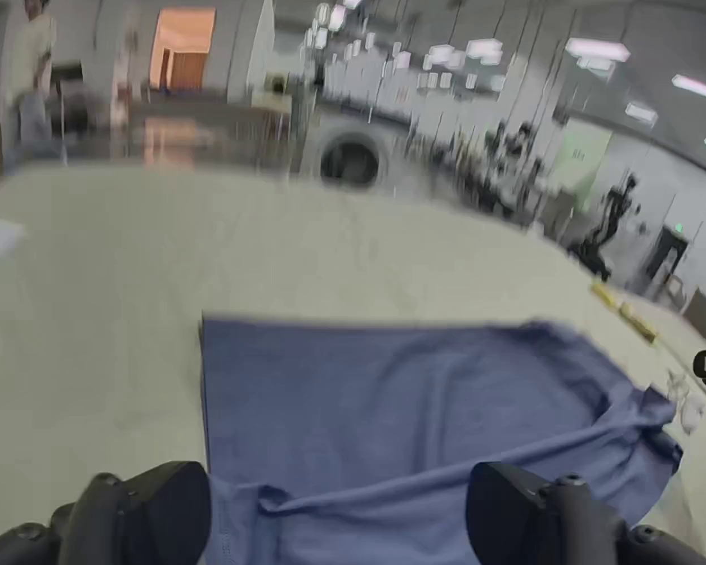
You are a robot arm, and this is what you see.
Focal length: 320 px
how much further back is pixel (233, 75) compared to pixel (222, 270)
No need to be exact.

Taking pixel (222, 270) as the reference, pixel (233, 75) is farther away by 466 cm.

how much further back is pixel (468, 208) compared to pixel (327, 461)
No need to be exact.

Taking pixel (327, 461) as the reference, pixel (468, 208) is farther away by 472 cm.

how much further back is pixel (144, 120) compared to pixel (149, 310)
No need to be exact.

Taking pixel (149, 310) as the reference, pixel (144, 120) is farther away by 96 cm.

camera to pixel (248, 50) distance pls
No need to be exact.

The distance from the camera to pixel (248, 50) comes out to 487 cm.

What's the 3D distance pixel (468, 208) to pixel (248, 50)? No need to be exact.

The 3D distance between pixel (468, 208) and pixel (248, 50) comes to 496 cm.

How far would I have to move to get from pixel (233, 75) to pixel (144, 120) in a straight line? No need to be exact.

distance from pixel (233, 75) to pixel (144, 120) is roughly 508 cm

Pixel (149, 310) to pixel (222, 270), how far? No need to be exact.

The vector from pixel (149, 310) to pixel (222, 270) has a length of 12 cm.

